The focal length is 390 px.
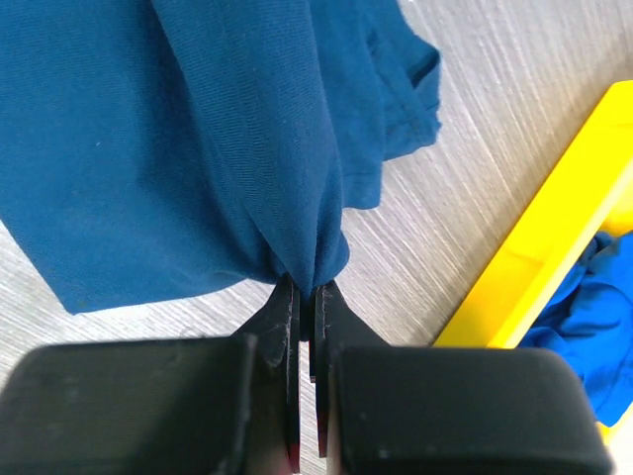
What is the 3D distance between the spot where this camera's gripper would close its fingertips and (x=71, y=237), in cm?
9.6

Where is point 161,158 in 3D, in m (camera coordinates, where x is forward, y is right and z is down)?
(0.131, -0.053, -0.027)

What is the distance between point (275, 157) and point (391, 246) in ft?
0.614

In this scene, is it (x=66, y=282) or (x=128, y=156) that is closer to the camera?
(x=128, y=156)

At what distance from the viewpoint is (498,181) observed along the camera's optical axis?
0.304m

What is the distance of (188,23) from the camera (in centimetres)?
9.5

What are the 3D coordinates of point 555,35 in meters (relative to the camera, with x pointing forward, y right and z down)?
(0.284, 0.176, -0.150)

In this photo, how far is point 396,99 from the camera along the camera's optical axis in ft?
0.713

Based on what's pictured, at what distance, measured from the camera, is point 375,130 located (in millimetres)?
218

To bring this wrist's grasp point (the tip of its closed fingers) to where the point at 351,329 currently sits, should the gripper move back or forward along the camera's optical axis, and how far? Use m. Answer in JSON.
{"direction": "back", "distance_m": 0.059}

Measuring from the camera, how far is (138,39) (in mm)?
115

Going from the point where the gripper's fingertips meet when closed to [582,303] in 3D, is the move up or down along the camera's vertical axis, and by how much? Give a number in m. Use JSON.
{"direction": "down", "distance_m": 0.040}

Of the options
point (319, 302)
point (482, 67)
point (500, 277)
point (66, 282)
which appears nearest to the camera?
point (319, 302)

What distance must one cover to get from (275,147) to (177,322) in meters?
0.163

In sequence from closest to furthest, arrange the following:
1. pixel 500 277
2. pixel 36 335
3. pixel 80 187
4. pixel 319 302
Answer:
pixel 319 302, pixel 80 187, pixel 36 335, pixel 500 277

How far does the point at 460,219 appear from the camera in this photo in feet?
0.983

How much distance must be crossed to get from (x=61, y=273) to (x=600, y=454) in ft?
0.608

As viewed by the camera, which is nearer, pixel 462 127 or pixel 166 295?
pixel 166 295

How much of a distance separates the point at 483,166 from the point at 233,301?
0.680 feet

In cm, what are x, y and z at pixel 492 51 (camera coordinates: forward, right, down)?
(26.5, 12.0, -12.8)

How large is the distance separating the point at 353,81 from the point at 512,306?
0.645 feet

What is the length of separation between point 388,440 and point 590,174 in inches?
13.04

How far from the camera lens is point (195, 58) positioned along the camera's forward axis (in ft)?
0.325

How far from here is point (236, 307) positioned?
0.244 m

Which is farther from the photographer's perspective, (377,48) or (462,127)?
(462,127)

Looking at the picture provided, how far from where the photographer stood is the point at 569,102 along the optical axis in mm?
310

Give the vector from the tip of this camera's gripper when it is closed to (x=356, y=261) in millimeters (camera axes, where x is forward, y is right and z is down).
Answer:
(122, 30, -1)
